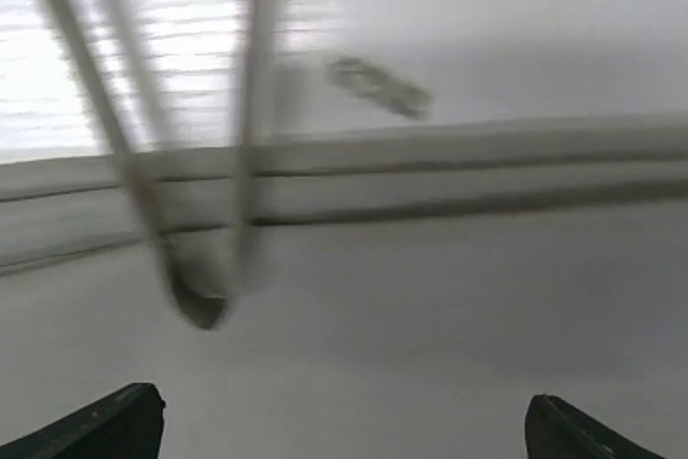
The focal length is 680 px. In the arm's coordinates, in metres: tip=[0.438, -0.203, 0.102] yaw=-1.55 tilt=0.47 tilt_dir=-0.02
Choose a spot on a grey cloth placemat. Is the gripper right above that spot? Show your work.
Grey cloth placemat: pixel (645, 355)
Where the gripper would land: (344, 283)
Gap right in the picture ~ 0.100 m
Gap up in the picture ~ -0.026 m
Picture right, in the arm's axes = (cos(yaw), sin(yaw)) = (cos(-1.55), sin(-1.55)) = (0.021, -1.000)
Picture up, in the arm's axes = (-sin(yaw), cos(yaw)) = (1.000, 0.021)
Move = gap right * picture right + gap up * picture up = 0.100 * (0.021, -1.000) + (-0.026) * (1.000, 0.021) = (-0.024, -0.101) m
Target = tip + move = (0.438, -0.203) + (-0.024, -0.101) = (0.414, -0.304) m
Length of the move = sqrt((-0.024)**2 + (-0.101)**2) = 0.104 m
Lined up (within 0.02 m)? 0.104 >= 0.02, so no
